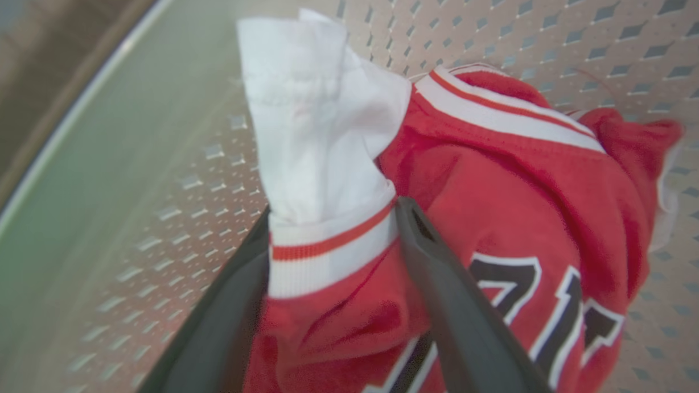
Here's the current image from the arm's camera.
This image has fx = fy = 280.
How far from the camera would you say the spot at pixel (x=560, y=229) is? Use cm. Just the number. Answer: 9.9
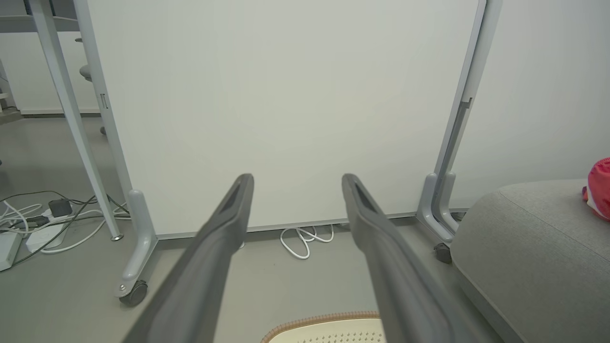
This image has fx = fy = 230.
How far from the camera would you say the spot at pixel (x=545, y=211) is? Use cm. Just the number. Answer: 44.3
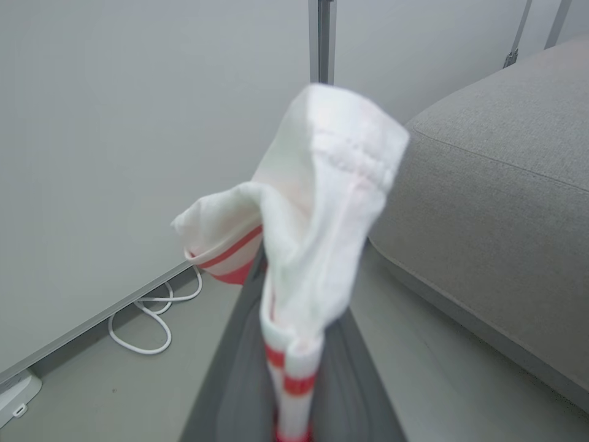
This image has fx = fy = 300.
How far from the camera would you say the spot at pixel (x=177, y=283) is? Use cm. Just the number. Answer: 67.1
